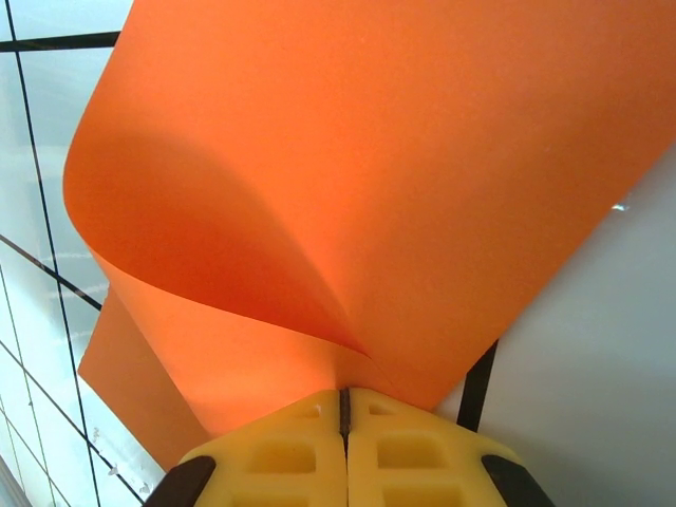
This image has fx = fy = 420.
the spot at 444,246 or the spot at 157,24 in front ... spot at 444,246
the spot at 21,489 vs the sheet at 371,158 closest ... sheet at 371,158
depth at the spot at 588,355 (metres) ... 0.061
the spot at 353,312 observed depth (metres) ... 0.083
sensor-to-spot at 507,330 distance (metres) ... 0.068
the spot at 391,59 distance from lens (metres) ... 0.066
